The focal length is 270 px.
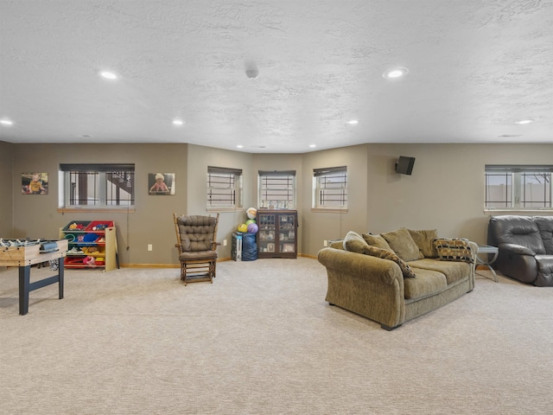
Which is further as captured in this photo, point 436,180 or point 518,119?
point 436,180

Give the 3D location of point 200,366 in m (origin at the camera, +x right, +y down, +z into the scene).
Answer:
(-0.61, 1.26, 2.11)

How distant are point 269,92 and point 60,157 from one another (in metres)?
4.94

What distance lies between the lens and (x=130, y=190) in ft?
18.2

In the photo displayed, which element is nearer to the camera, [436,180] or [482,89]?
[482,89]

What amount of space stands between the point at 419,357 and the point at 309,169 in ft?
15.0

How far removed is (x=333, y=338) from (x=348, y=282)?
746 millimetres

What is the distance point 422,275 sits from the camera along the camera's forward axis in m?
3.07

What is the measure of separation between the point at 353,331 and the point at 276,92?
2.61 meters

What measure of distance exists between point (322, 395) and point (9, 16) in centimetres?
322

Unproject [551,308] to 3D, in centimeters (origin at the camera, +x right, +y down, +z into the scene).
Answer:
(346, 127, 334)

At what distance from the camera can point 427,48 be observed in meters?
2.00

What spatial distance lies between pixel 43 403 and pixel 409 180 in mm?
5716

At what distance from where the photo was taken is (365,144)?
5.29 m

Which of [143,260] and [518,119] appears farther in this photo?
[143,260]

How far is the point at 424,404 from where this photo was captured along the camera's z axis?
1.74 metres

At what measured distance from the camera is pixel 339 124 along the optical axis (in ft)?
13.1

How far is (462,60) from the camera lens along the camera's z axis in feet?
7.13

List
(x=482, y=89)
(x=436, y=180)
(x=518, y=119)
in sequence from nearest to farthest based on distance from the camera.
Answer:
(x=482, y=89)
(x=518, y=119)
(x=436, y=180)

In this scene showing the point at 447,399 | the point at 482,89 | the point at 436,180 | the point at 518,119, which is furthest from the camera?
the point at 436,180

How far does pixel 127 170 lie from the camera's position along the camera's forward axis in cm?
536

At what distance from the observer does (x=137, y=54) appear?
210cm

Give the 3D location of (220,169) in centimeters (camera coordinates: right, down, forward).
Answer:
(-125, -84, 595)
